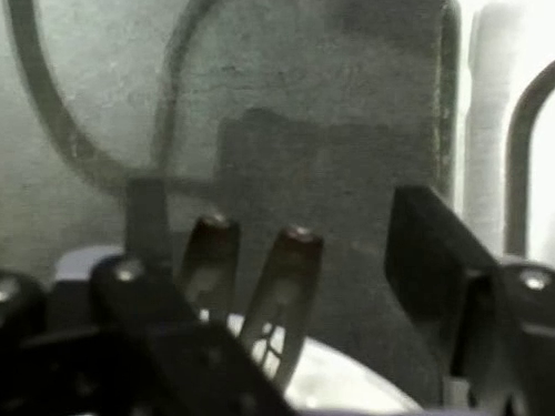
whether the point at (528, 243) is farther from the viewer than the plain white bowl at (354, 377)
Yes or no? yes
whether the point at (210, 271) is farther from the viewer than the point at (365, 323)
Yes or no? no
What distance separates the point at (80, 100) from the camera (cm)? 24.9 centimeters
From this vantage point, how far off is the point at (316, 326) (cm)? 27.3 centimeters
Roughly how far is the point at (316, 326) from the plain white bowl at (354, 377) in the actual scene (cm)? 8.0 centimeters
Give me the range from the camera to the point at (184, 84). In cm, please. 25.0 centimeters
